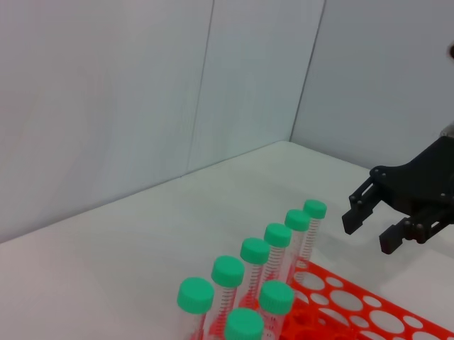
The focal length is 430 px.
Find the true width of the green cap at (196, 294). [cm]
~2.0 cm
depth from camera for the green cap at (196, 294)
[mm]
~249 mm
